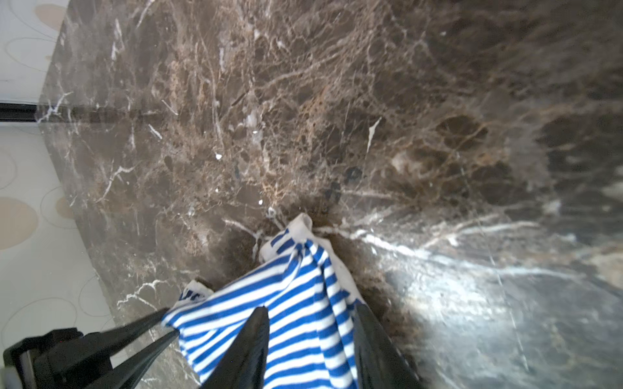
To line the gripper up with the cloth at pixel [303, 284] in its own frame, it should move 1 cm left and 3 cm down.
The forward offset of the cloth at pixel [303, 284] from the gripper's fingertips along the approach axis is 4 cm.
